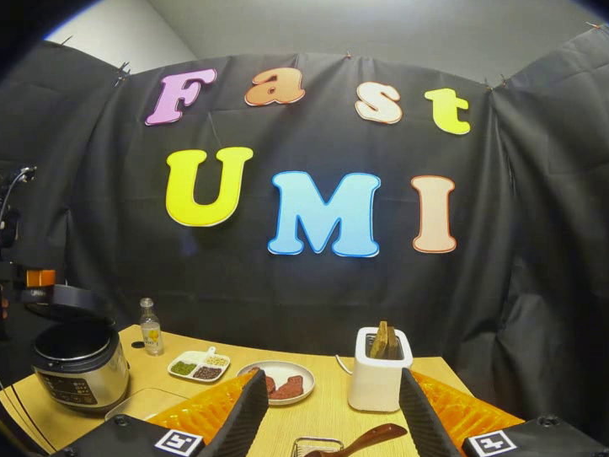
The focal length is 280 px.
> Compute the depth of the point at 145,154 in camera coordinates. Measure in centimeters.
91.9 cm
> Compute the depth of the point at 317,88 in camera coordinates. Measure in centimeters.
93.9 cm
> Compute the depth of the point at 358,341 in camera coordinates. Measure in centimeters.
54.2 cm
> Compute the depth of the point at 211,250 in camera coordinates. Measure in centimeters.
89.6 cm
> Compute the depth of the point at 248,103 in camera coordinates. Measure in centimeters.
94.6 cm
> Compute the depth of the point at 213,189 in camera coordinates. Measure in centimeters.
91.8 cm
